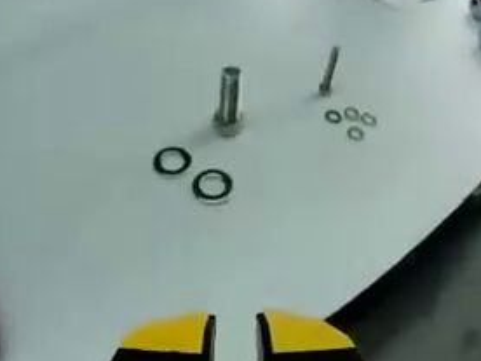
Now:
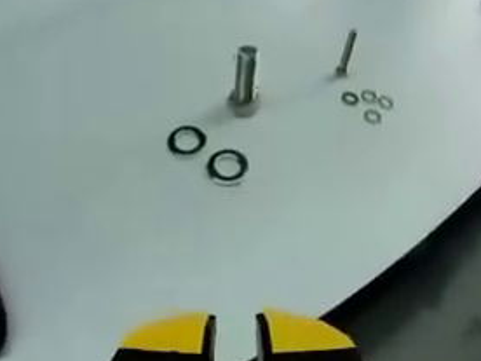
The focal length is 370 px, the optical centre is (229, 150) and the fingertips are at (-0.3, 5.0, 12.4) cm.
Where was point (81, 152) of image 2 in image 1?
[69, 172]
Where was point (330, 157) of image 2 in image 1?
[314, 175]
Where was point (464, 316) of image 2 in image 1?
[457, 327]
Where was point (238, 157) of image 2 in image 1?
[223, 177]
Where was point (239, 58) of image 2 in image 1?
[223, 79]
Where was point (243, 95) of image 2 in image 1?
[227, 115]
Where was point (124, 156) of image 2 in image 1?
[111, 174]
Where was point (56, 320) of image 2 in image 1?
[48, 338]
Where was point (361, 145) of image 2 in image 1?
[345, 163]
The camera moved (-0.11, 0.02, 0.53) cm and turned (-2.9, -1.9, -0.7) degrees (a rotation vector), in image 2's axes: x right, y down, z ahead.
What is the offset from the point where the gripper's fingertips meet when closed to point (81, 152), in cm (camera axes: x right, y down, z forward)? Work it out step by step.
Same point in image 1: (69, 172)
Lens distortion: too large to triangulate
Depth by eye ≈ 32.6 cm
Right of the camera ≈ -13.9 cm
Down from the camera ≈ 0.2 cm
From the fingertips = (right, down, depth) − fingertips = (-13.9, 0.2, 32.6) − (-0.3, 5.0, 12.4) = (-13.6, -4.8, 20.2) cm
If I closed now, would that point be between the fingertips? no
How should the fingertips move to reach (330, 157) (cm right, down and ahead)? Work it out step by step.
Same point in image 1: (314, 175)
Lens distortion: small
With the camera's turn undone = (314, 175) rotated by (2.9, 1.9, 0.7) degrees = (327, 157)
Shift in x = 327 − 330 = -3 px, too small to triangulate
Depth by eye ≈ 33.0 cm
Right of the camera ≈ 9.2 cm
Down from the camera ≈ 0.7 cm
From the fingertips = (right, down, depth) − fingertips = (9.2, 0.7, 33.0) − (-0.3, 5.0, 12.4) = (9.5, -4.3, 20.6) cm
If I closed now, would that point be between the fingertips? no
